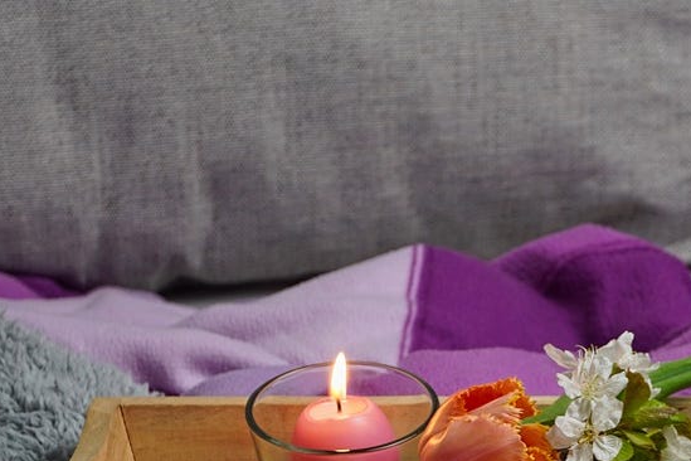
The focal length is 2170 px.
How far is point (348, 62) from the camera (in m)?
1.187
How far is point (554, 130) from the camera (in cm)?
124.1
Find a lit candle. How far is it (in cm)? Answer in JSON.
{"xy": [345, 436], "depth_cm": 88.9}
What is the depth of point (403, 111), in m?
1.208
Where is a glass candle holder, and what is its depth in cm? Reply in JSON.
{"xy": [337, 423], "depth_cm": 89.1}
